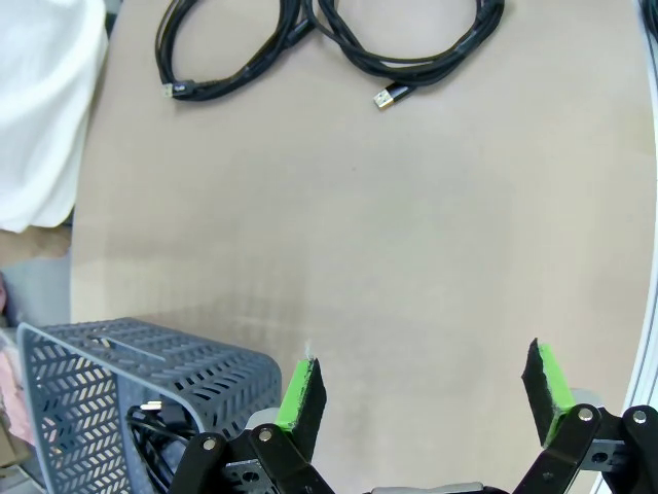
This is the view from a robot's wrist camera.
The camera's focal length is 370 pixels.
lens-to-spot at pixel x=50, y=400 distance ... 26.9cm
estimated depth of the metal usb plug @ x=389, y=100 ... 27.1cm
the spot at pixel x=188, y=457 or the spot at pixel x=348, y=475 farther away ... The spot at pixel x=348, y=475
